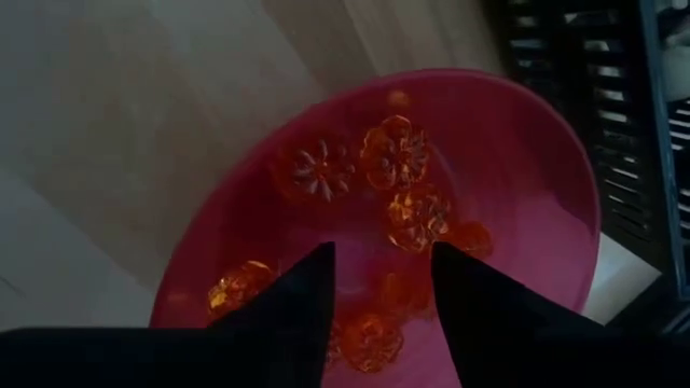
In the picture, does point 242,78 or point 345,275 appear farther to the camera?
point 345,275

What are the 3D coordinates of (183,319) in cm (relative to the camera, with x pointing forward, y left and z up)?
(9.8, 4.6, -3.5)

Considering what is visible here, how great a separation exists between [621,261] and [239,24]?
0.730 ft

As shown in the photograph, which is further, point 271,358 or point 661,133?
point 661,133

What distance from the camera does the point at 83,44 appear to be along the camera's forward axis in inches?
3.14

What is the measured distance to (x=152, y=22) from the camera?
0.084m

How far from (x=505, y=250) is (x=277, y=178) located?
0.272 feet

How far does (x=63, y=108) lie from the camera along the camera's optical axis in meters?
0.082

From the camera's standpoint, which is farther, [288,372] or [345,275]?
[345,275]

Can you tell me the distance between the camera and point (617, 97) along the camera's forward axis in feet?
0.291

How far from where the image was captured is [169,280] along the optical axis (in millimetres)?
97

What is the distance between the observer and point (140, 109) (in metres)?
0.088

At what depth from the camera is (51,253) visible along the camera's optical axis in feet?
0.294

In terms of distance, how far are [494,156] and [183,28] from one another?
0.094 meters

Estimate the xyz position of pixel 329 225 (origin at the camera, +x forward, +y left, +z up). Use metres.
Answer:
(0.111, 0.005, -0.009)

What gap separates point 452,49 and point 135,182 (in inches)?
4.09

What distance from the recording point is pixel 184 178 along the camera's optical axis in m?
0.097

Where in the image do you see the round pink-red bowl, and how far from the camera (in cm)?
(507,162), 10.9 cm
